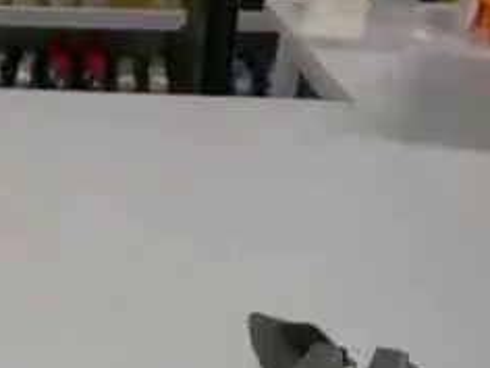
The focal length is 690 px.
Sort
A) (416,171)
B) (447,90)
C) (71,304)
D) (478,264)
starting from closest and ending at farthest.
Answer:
(71,304)
(478,264)
(416,171)
(447,90)

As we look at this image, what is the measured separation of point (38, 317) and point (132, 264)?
0.260ft

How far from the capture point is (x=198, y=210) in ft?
1.68

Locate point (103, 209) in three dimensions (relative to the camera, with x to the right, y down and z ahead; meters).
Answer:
(-0.105, 0.018, 0.497)

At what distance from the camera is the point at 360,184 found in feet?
1.93

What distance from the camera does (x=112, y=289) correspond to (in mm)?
405

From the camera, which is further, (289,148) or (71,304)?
(289,148)

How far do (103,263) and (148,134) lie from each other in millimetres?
225

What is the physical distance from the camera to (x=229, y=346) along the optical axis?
37.4cm

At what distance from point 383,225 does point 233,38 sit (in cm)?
90.1

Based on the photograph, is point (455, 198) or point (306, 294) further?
point (455, 198)

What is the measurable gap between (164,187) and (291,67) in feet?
2.63

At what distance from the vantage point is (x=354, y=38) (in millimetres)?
1065

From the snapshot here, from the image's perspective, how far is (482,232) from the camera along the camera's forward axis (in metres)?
0.53

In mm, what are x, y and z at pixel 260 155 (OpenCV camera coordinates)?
(11, -25, 621)

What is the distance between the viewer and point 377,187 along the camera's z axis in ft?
1.91

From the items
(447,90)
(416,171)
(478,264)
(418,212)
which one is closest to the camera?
(478,264)

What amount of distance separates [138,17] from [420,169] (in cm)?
89.1

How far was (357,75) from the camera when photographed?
0.88 meters

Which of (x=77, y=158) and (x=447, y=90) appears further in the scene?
(x=447, y=90)

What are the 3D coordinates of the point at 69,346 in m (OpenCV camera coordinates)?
(-0.093, 0.086, 0.354)

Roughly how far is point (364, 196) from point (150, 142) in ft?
0.62

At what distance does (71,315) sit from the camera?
378mm
